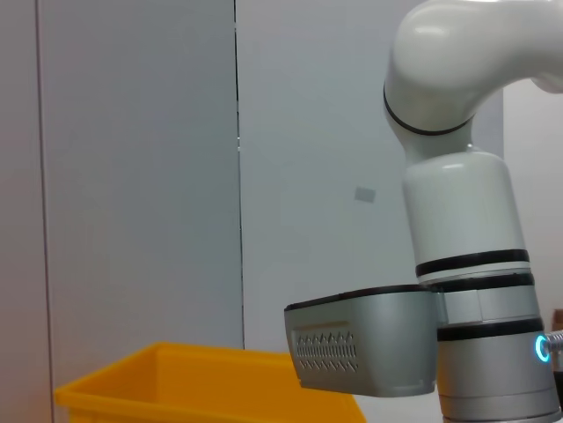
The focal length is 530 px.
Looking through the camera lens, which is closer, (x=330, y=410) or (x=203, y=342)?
(x=330, y=410)

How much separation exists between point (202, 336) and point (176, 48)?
39.6 cm

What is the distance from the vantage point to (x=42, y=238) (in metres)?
0.49

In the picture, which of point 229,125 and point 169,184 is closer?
point 169,184

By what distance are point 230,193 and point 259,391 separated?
413 mm

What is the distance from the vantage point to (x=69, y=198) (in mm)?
517

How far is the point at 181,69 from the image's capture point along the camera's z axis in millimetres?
714

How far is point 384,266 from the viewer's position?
33.28 inches

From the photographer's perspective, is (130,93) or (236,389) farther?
(130,93)

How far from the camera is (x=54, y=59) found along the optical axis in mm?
502

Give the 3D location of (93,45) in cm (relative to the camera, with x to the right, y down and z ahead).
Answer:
(-18.6, -17.3, 55.3)

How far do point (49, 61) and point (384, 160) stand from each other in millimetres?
513

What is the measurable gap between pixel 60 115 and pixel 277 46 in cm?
44.6

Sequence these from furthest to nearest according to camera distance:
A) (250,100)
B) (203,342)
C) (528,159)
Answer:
(528,159) → (250,100) → (203,342)

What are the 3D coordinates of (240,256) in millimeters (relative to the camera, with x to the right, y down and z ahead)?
(-59, 71, 893)

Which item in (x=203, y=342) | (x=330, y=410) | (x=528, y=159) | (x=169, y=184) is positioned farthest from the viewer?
(x=528, y=159)

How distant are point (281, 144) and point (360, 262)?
22.9cm

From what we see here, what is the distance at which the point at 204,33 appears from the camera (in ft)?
2.54

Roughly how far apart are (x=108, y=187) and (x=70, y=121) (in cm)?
8.3

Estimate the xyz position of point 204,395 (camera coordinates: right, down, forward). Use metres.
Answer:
(-0.068, 0.173, 0.516)

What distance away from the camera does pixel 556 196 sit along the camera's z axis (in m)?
2.21

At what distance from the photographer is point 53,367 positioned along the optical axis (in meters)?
0.50

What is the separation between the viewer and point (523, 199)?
2240 millimetres
